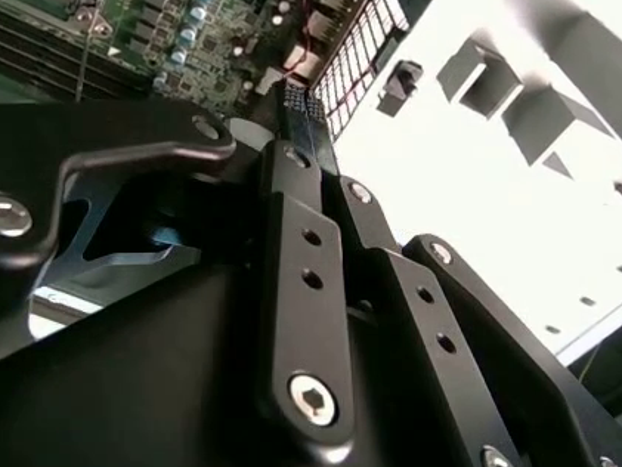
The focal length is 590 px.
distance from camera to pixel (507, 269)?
0.482 meters
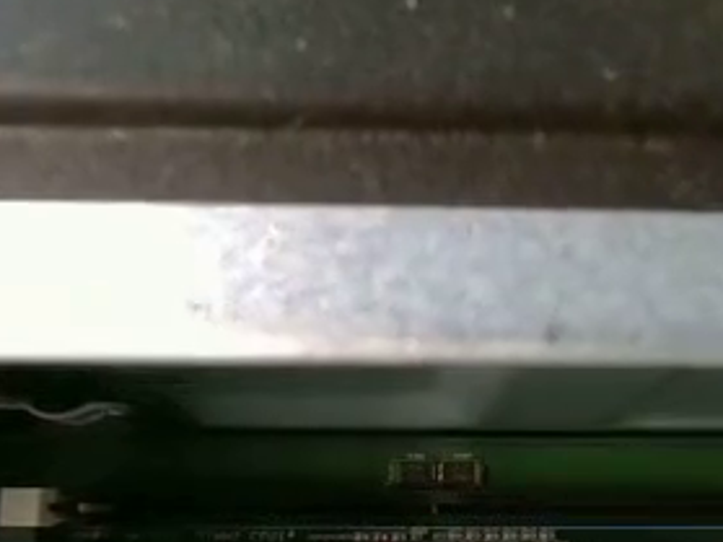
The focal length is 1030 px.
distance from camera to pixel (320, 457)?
0.192 meters
